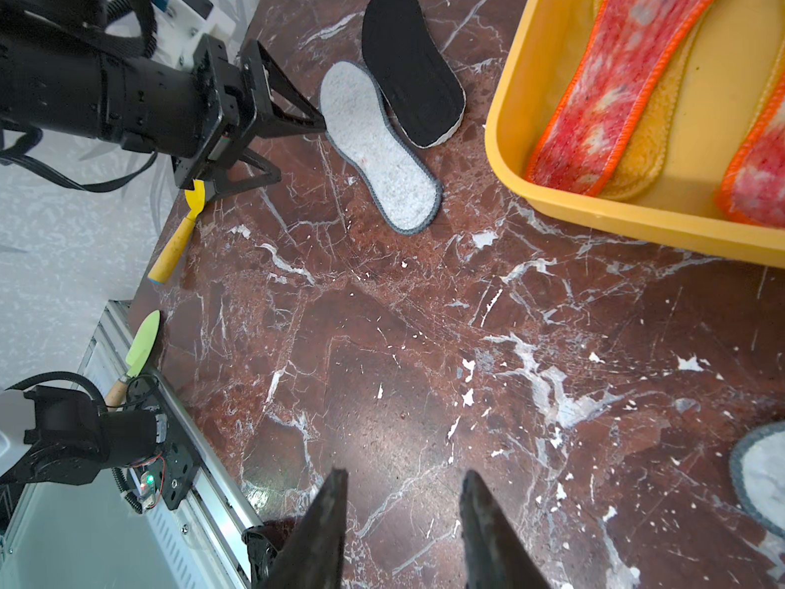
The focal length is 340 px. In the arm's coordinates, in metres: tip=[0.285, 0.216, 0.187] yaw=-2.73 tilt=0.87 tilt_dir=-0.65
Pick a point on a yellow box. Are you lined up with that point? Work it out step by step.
Yellow box: pixel (674, 216)
Going straight down, the gripper lands at: (523, 428)
Offset right in the image ≈ 0.093 m
Offset up in the image ≈ 0.101 m
Image right, in the arm's axes = (cos(yaw), sin(yaw)) = (cos(-2.73), sin(-2.73)) = (-0.916, -0.400)
Image up, in the arm's axes = (-sin(yaw), cos(yaw)) = (0.400, -0.916)
Move = offset right · image right + offset up · image up = 0.093 · (-0.916, -0.400) + 0.101 · (0.400, -0.916) = (-0.045, -0.130) m
New position = tip + move = (0.285, 0.216) + (-0.045, -0.130) = (0.240, 0.086) m
Length of the move = √((-0.045)² + (-0.130)²) = 0.138 m
Lined up (within 0.02 m)? 0.138 ≥ 0.02, so no
